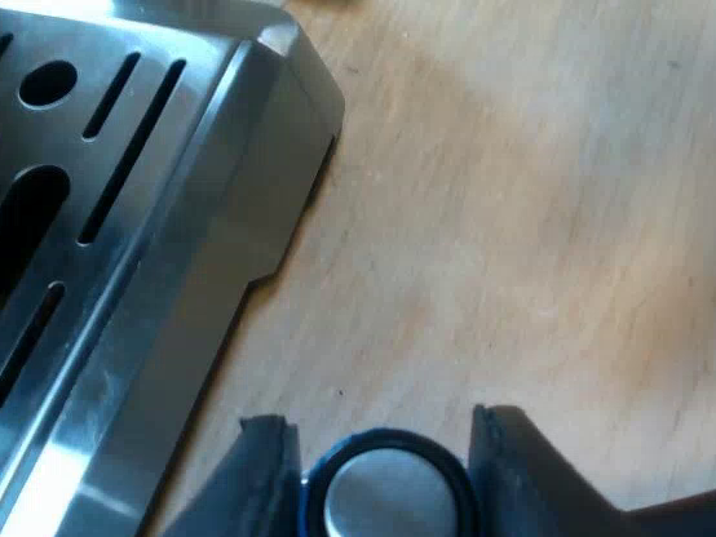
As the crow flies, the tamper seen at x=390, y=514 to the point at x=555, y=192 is 18cm.
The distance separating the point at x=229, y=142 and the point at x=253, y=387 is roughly 8cm.
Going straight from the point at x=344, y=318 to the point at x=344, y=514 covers 15cm.
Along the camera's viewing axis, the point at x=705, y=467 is 22cm out.
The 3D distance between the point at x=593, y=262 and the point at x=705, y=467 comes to 7cm.
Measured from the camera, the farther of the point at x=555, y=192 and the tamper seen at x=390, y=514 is the point at x=555, y=192.
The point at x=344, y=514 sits 10cm from the camera.
